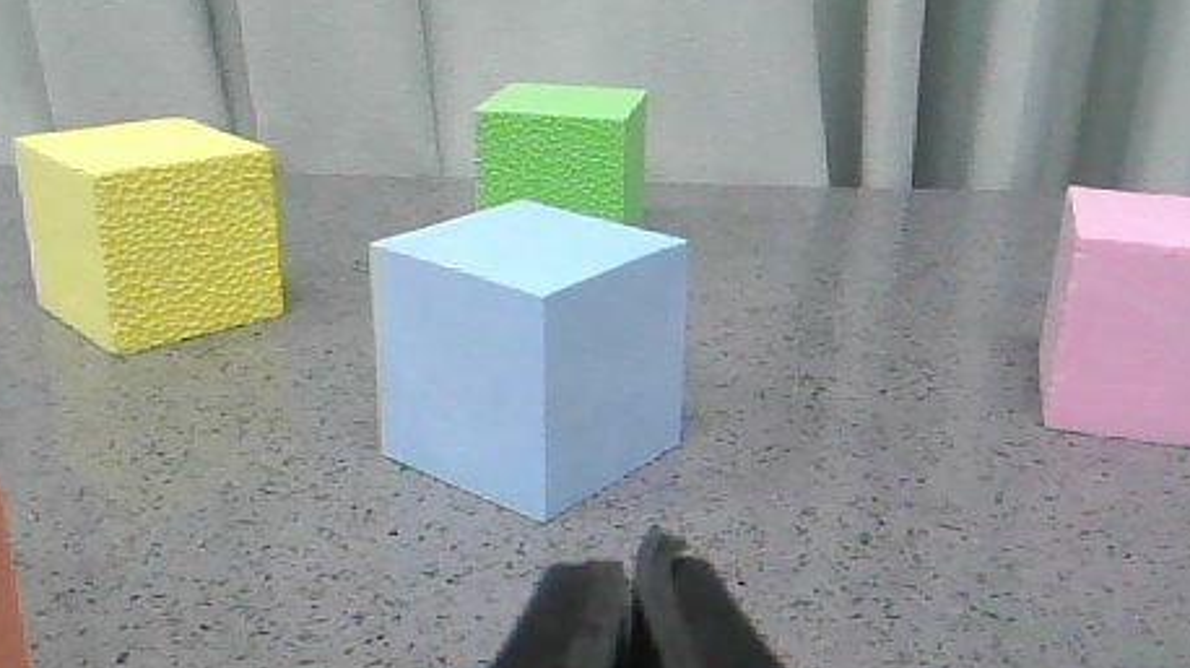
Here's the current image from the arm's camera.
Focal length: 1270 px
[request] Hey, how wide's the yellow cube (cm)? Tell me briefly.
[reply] The span of the yellow cube from edge to edge is 8 centimeters.
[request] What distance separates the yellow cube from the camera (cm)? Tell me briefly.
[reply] Along the camera's viewing axis, the yellow cube is 41 centimeters out.
